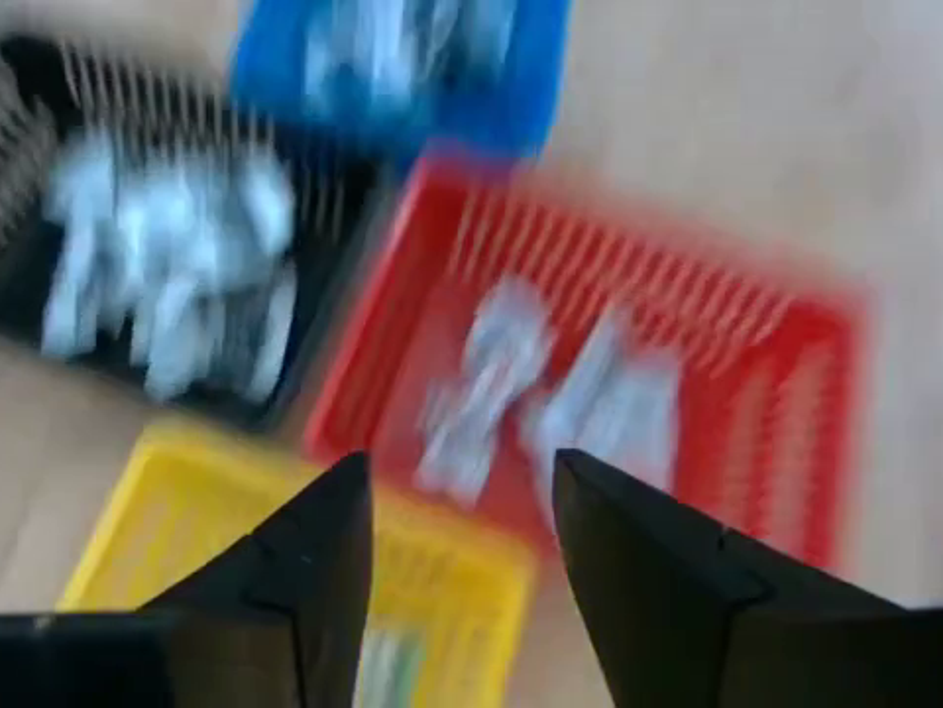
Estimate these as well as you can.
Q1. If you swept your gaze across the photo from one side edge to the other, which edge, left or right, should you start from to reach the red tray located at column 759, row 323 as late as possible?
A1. left

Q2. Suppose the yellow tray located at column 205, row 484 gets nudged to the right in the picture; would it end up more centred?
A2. yes

